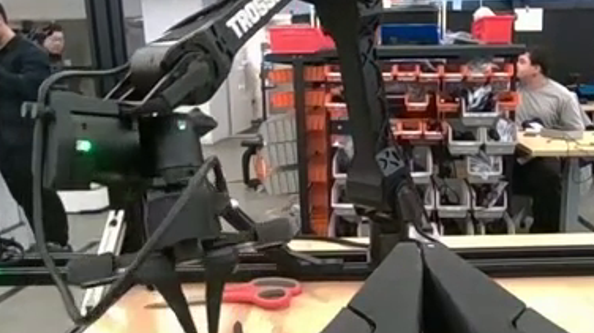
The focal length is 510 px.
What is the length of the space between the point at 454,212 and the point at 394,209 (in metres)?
1.638

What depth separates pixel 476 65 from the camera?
208.6 centimetres

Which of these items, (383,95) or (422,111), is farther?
(422,111)

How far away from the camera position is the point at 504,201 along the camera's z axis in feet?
7.030

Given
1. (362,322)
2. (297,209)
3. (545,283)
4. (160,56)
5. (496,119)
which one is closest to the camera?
(362,322)

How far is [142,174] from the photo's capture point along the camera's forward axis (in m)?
0.459

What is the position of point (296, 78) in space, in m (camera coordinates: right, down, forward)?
(0.005, -0.425, 2.498)

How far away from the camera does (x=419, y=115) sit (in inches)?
86.21

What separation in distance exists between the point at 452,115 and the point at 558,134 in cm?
62.4

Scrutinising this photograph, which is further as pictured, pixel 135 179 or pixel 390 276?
pixel 135 179

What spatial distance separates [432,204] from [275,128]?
0.921 metres

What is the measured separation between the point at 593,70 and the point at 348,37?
12.476ft

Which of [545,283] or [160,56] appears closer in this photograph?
[160,56]

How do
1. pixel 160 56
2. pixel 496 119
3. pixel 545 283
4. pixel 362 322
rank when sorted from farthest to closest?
1. pixel 496 119
2. pixel 545 283
3. pixel 160 56
4. pixel 362 322

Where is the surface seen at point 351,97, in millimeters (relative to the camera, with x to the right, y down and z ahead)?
(70, -87, 641)

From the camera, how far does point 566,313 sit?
554 mm

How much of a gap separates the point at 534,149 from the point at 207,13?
195.6 cm

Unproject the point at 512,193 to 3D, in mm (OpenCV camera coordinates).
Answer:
(1062, 131, 2406)

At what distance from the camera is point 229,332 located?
0.585 meters

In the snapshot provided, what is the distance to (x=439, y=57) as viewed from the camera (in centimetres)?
210.3

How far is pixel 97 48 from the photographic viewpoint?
0.687 metres

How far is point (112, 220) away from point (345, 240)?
0.336m

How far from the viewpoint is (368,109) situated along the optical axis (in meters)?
0.632
